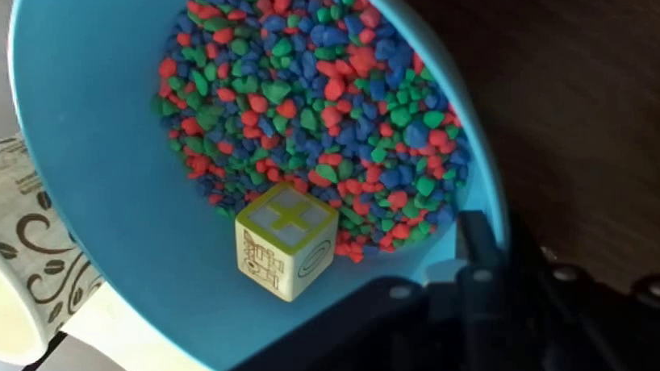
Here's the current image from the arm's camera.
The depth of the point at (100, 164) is 24.4 cm.
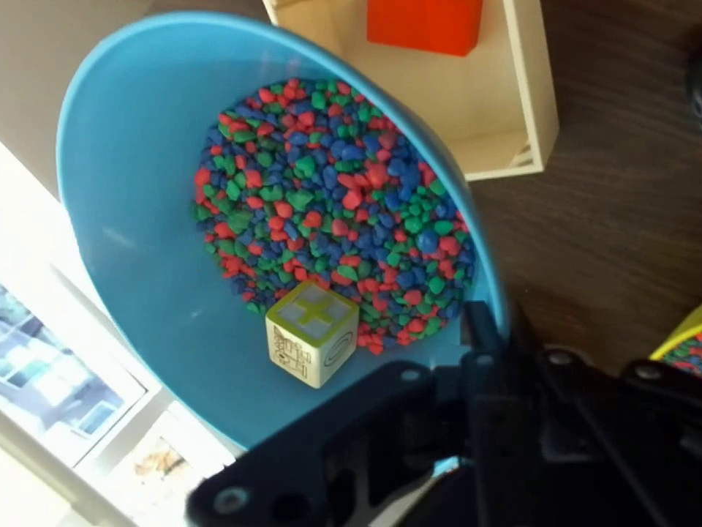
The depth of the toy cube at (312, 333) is 21.8 cm.
